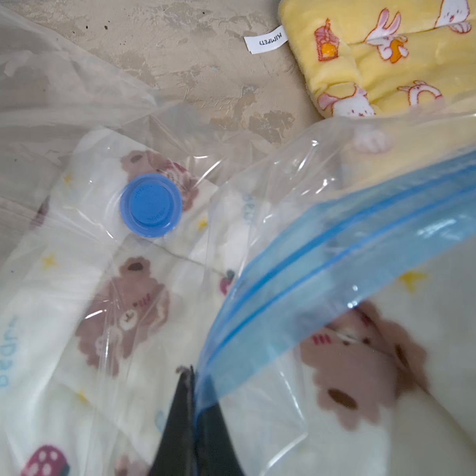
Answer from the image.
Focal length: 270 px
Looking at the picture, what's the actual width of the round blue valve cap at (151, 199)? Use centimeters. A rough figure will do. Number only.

5

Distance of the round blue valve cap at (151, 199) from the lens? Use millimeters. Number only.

232

